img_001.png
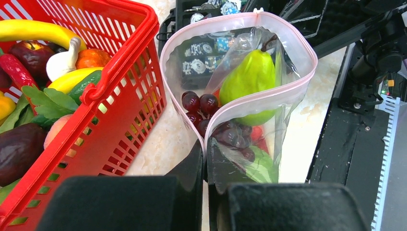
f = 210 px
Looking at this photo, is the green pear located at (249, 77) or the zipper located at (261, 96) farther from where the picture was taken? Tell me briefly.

Looks like the green pear.

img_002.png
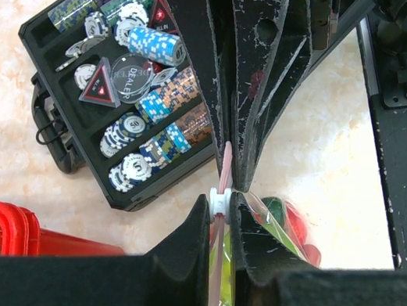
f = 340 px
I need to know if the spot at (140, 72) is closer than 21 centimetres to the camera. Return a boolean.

false

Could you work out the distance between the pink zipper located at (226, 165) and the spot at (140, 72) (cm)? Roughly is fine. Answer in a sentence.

I get 33 centimetres.

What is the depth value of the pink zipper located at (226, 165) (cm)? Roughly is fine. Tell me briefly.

Somewhere near 15 centimetres.

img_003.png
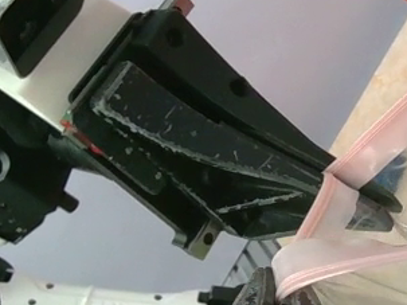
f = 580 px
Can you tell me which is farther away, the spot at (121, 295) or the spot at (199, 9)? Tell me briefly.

The spot at (199, 9).

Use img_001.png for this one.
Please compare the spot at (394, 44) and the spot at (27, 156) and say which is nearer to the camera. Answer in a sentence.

The spot at (27, 156) is in front.

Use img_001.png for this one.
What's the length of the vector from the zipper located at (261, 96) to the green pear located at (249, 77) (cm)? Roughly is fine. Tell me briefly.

About 9 centimetres, straight-line.

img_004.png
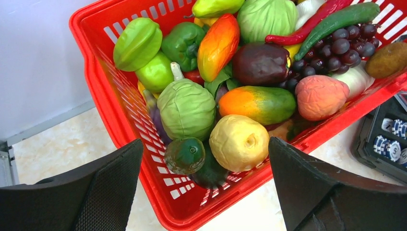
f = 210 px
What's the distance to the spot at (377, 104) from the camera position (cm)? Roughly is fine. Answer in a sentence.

The camera is 23 centimetres from the spot at (377, 104).

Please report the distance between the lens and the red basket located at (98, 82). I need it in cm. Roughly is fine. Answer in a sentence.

It's roughly 24 centimetres from the lens.

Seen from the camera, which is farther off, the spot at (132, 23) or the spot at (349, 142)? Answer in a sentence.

The spot at (349, 142) is more distant.

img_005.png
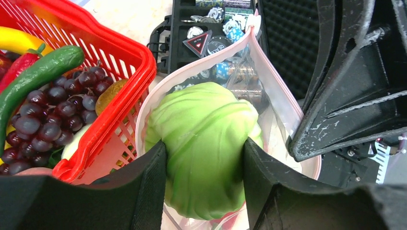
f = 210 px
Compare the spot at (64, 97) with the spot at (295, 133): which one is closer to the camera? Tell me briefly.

The spot at (295, 133).

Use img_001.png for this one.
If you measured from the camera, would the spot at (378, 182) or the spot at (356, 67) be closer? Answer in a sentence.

It's the spot at (378, 182).

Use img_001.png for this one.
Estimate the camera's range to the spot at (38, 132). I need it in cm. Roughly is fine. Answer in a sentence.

The camera is 29 centimetres from the spot at (38, 132).

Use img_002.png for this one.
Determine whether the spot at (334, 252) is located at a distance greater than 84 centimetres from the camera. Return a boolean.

false

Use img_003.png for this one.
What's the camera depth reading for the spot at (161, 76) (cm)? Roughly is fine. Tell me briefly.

24 centimetres.

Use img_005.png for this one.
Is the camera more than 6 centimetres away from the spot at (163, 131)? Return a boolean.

true

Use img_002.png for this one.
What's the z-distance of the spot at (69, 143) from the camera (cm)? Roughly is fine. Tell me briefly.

About 46 centimetres from the camera.

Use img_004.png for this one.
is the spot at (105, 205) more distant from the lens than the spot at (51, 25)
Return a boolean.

false

